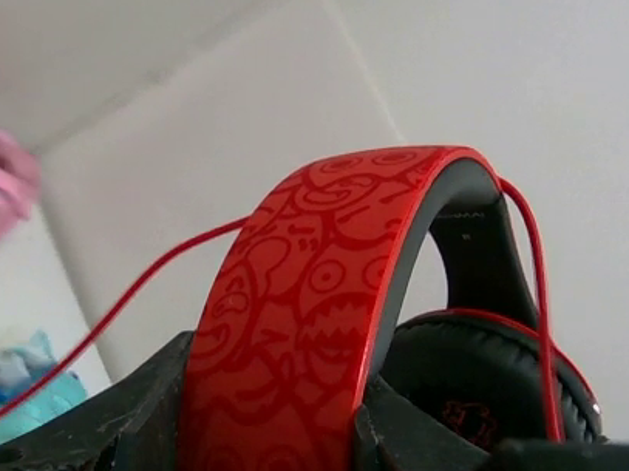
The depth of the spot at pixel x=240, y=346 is 10.6 cm.
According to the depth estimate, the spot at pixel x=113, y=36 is 83.1 cm from the camera.
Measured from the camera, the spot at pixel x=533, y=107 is 80.9 cm away.
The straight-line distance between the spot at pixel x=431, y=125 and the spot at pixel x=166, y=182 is 40.1 cm.
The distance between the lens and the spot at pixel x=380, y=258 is 10.5 cm.
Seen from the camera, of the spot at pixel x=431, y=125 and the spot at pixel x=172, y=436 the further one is the spot at pixel x=431, y=125.
